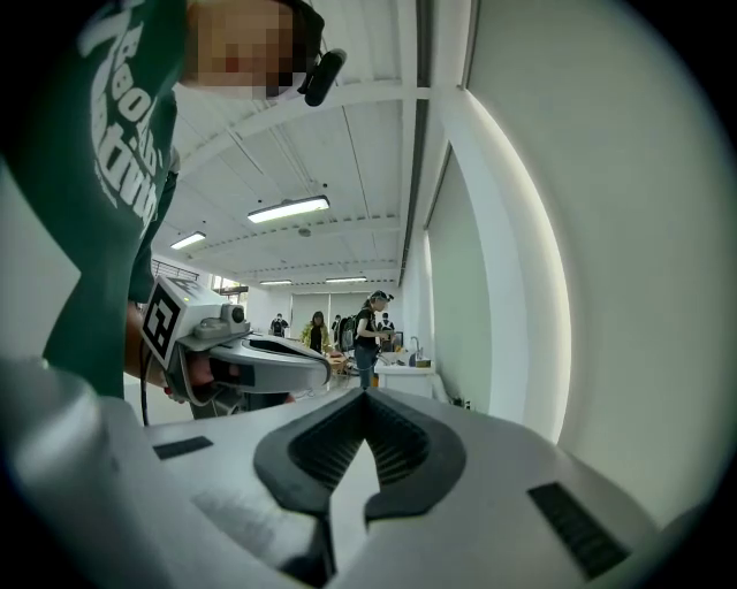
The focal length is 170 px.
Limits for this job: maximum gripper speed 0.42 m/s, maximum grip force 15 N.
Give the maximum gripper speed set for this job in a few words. 0.42 m/s
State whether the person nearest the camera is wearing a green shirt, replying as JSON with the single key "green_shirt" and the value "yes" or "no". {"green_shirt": "yes"}
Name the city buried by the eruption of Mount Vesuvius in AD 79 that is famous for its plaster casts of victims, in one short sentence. The city was Pompeii.
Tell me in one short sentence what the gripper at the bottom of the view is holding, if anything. The gripper doesn't appear to be holding anything.
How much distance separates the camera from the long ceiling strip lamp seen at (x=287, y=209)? The depth is 1.89 metres.
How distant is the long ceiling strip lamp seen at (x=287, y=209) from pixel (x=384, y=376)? ~2.12 metres
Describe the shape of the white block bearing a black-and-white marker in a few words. Cube-shaped
